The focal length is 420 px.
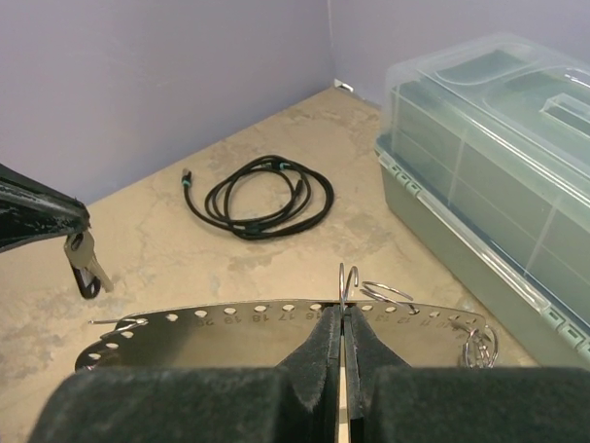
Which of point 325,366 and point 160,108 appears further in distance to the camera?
point 160,108

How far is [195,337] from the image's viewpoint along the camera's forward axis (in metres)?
0.155

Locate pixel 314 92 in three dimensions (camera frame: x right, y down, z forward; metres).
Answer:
(0.045, -0.277, 0.920)

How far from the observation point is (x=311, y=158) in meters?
0.726

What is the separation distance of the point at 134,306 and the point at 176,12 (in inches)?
17.66

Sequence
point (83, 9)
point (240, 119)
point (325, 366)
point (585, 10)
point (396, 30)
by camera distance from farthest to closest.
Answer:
point (240, 119) → point (396, 30) → point (83, 9) → point (585, 10) → point (325, 366)

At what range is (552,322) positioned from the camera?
32.8 centimetres

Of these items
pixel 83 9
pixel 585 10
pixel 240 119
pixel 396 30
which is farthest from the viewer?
pixel 240 119

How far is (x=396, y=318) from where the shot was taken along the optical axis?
0.522ft

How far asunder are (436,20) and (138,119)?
0.504 m

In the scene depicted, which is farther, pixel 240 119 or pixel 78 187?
pixel 240 119

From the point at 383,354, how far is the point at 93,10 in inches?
26.91

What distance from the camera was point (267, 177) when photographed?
2.301ft

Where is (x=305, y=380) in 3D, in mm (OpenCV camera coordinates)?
(2, 30, 79)

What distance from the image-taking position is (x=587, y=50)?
0.476 meters

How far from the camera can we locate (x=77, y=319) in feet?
1.825

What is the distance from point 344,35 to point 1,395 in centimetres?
77.6

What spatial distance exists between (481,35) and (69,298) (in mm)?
672

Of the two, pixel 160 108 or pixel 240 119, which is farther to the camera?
pixel 240 119

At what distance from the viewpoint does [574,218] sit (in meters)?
0.297

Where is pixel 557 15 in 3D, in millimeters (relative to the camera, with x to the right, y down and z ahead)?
(325, -257, 486)

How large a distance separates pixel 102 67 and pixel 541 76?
59.8 cm

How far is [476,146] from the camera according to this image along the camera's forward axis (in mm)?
374
